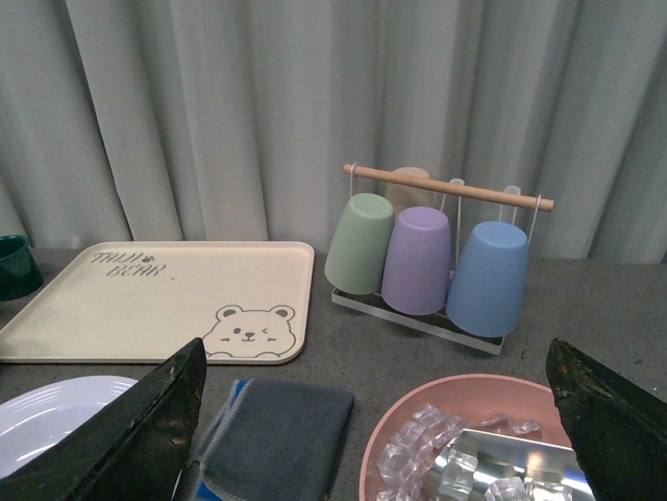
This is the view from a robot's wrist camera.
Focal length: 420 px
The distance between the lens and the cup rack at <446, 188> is 50 cm.
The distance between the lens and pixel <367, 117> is 59 cm.
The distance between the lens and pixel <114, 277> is 63 cm.
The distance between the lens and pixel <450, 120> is 58 cm.
